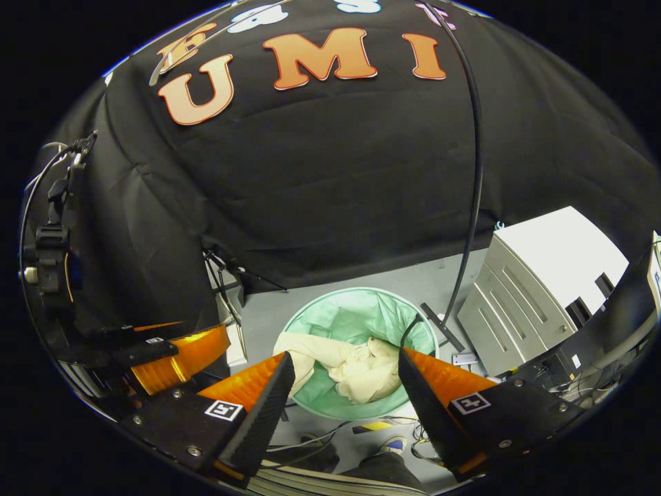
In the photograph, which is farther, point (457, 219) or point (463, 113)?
point (457, 219)

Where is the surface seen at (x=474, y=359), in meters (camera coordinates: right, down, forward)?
(0.537, 0.470, 0.595)

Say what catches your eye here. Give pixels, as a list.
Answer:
- hamper (316, 313)
- white cabinet (543, 289)
- thin black cable (476, 207)

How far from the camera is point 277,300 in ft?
3.536

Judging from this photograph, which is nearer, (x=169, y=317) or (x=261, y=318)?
(x=169, y=317)

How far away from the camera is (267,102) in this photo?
58.7 centimetres

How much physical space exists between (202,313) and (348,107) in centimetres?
120.2

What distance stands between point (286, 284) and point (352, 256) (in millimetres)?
374

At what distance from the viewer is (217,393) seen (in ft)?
0.266

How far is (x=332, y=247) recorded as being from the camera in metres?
0.967

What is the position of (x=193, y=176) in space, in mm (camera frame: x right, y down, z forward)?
(-552, -331, 724)

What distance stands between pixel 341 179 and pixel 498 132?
77.8cm

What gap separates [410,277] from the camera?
96.9cm

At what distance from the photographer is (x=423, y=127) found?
646mm

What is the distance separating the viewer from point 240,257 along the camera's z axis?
3.218 feet

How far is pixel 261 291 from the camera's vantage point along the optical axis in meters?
1.144

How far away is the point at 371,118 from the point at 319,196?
1.269 ft
